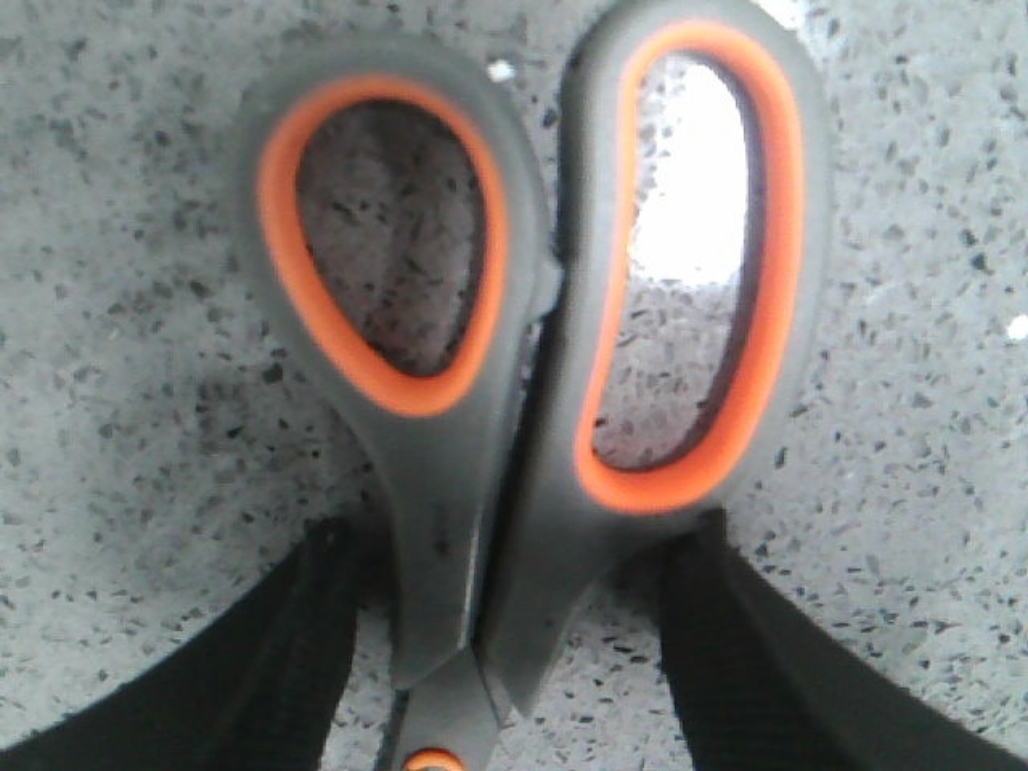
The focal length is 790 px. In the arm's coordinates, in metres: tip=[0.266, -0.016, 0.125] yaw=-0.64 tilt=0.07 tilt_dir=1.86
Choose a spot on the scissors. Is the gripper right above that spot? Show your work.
Scissors: pixel (508, 513)
Where the gripper would land: (512, 578)
Offset right in the image ≈ -0.001 m
Offset up in the image ≈ 0.011 m
Image right, in the arm's axes = (cos(yaw), sin(yaw)) = (cos(-0.64), sin(-0.64)) = (0.802, -0.597)
Image up, in the arm's axes = (-sin(yaw), cos(yaw)) = (0.597, 0.802)
Move = offset right × image right + offset up × image up = -0.001 × (0.802, -0.597) + 0.011 × (0.597, 0.802) = (0.006, 0.009) m
New position = tip + move = (0.266, -0.016) + (0.006, 0.009) = (0.272, -0.007) m
Distance to move = √(0.006² + 0.009²) = 0.011 m
Lined up (within 0.02 m)? 0.011 < 0.02, so yes
